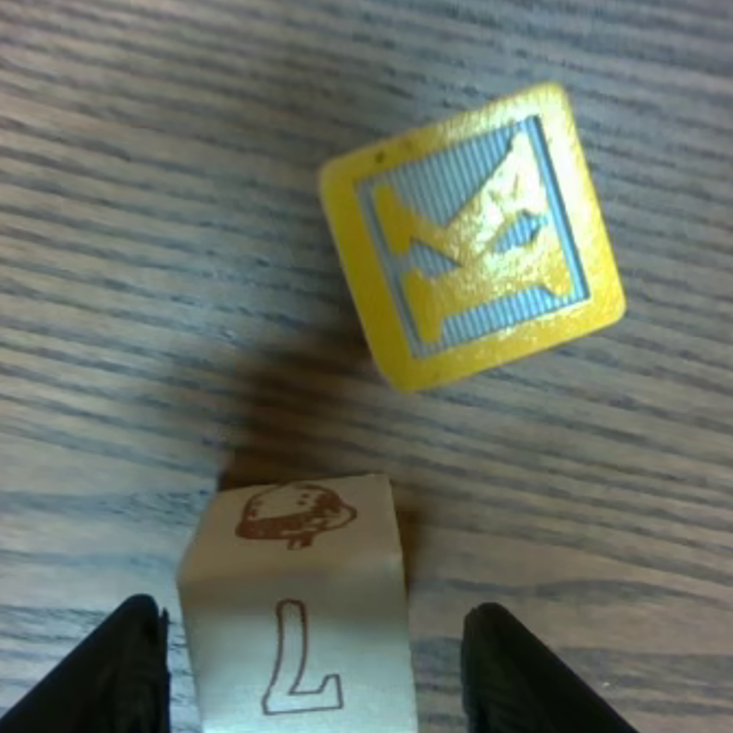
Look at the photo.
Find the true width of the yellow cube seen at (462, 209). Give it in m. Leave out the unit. 0.030
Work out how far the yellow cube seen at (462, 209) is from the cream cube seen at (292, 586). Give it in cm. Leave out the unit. 5.0
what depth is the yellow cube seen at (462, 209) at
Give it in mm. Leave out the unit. 82
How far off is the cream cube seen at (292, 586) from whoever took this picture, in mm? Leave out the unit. 89
